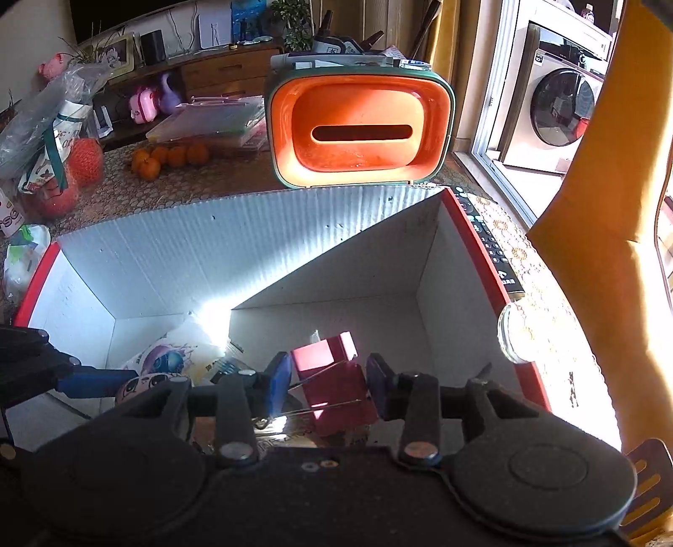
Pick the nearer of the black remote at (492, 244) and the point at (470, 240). point at (470, 240)
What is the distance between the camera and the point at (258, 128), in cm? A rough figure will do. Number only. 42
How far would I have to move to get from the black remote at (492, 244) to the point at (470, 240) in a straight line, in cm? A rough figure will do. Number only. 16
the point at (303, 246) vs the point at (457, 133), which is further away point at (457, 133)
